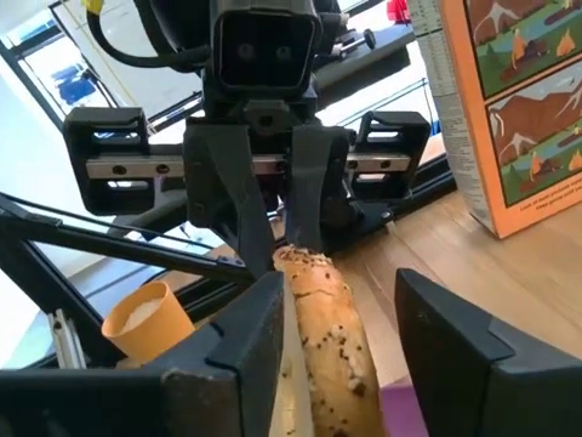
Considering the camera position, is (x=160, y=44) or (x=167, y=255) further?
(x=167, y=255)

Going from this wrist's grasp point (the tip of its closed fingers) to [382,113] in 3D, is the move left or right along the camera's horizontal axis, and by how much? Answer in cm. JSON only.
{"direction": "right", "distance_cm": 3.6}

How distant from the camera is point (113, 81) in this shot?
294.8cm

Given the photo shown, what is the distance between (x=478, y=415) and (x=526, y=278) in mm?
344

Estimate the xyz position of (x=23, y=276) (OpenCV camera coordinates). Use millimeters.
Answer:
(-314, 68, 468)

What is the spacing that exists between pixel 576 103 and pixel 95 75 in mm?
3286

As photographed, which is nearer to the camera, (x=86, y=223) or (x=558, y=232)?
(x=558, y=232)

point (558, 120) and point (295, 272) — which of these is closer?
point (295, 272)

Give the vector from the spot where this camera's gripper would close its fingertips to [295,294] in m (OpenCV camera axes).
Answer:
(-0.013, 0.002, 0.001)

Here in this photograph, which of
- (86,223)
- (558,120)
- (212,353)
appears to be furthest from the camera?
(86,223)

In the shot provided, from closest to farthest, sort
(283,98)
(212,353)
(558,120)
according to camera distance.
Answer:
(212,353) < (283,98) < (558,120)

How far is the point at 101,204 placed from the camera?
8.25 inches

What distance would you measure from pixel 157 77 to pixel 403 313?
3254mm

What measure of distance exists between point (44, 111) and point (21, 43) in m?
0.49

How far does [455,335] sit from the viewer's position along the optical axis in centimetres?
6.9

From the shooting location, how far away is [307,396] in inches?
3.69

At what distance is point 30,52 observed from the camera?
2.94 metres

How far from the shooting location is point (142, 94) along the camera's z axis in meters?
3.02

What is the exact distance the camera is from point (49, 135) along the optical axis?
3021 mm

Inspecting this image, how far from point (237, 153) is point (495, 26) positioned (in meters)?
0.26

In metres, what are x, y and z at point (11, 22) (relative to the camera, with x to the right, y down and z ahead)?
(-2.001, -1.402, 2.856)

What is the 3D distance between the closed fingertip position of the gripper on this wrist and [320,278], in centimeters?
0.7

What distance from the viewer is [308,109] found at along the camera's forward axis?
21.9cm

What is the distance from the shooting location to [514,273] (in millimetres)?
360

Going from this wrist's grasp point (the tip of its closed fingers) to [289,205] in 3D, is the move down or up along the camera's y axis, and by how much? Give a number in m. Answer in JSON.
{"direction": "up", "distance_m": 0.025}

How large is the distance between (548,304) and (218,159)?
0.992 feet

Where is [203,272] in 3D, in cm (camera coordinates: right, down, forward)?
(-11.1, 6.8, 50.2)
